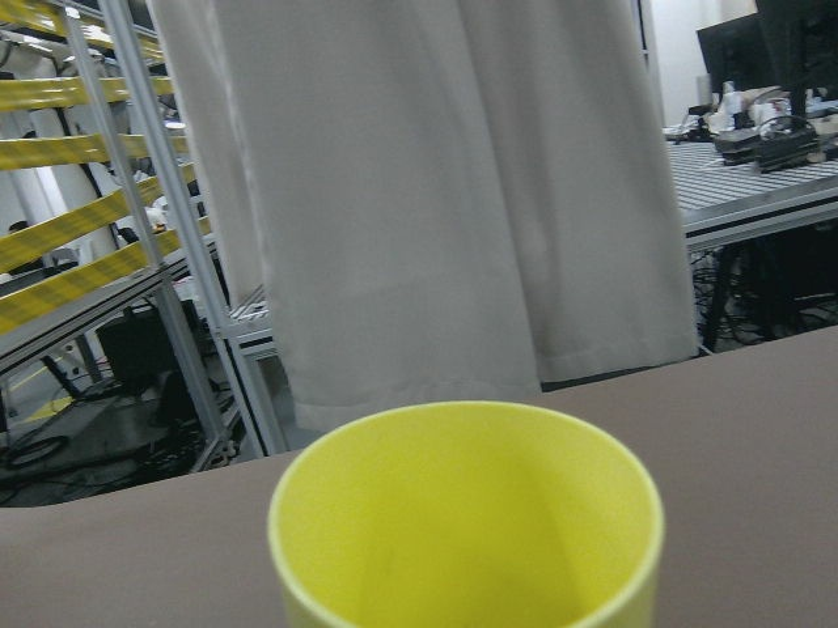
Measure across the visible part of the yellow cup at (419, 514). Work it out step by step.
Real size ≈ 6.8 cm
Edges: (270, 514), (661, 514)
Size in pixels = 661 - 270 = 391 px
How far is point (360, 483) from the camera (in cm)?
13.5
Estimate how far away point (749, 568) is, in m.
0.26
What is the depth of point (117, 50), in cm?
91.8
